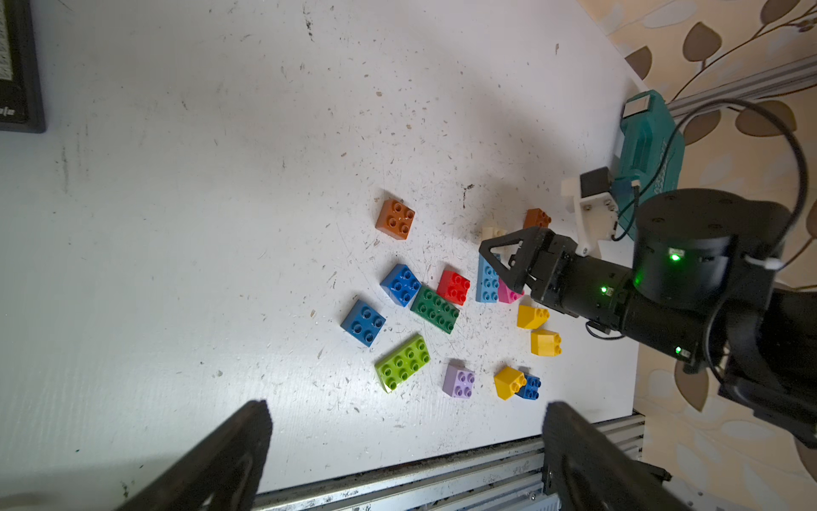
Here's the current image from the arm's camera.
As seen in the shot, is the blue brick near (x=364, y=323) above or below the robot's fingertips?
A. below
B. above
B. above
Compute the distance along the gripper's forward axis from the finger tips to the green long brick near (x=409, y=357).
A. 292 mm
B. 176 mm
B. 176 mm
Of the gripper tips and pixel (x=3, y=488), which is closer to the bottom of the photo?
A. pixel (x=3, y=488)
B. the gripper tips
A. pixel (x=3, y=488)
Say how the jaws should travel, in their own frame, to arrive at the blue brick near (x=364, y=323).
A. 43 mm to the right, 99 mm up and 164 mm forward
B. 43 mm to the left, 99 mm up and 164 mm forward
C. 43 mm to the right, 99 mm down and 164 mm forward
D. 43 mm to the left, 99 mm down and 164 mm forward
D. 43 mm to the left, 99 mm down and 164 mm forward
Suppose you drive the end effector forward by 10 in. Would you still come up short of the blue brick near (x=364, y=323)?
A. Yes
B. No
B. No
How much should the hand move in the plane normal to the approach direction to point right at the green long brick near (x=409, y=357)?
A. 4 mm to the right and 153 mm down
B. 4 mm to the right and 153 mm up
A. 4 mm to the right and 153 mm down
